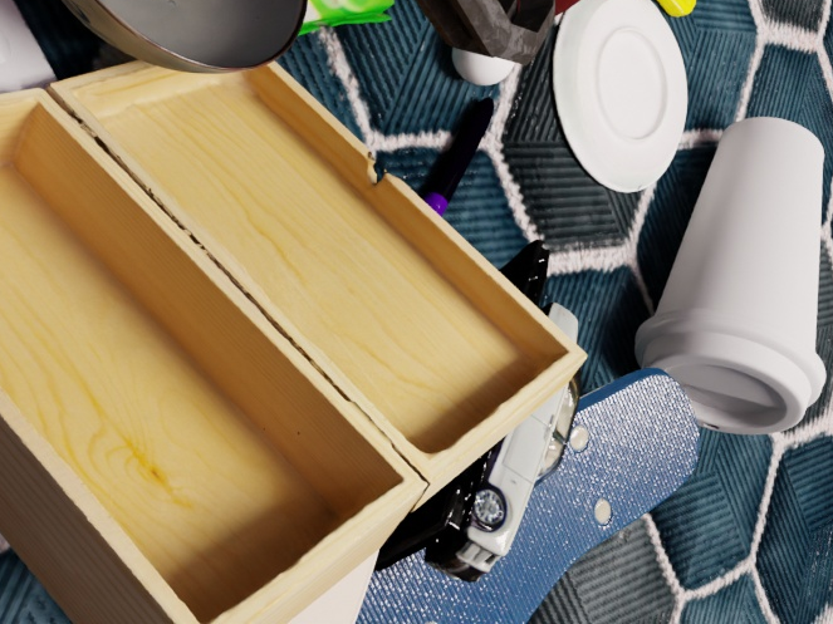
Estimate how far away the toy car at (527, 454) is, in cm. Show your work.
Opposite edges: (536, 240), (397, 562)
True span across the line of sight: about 19.5 cm
Span in the image = sqrt((536 - 397)^2 + (562 - 240)^2) = 351 px
Focal length: about 1150 px
Distance = focal length * true span / span in the image = 1150 * 19.5 / 351 = 63.9 cm
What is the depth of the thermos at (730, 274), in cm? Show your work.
Opposite edges: (744, 118), (748, 434)
True span across the line of sight: about 23.5 cm
Span in the image = sqrt((748 - 744)^2 + (434 - 118)^2) = 316 px
Distance = focal length * true span / span in the image = 1150 * 23.5 / 316 = 85.5 cm
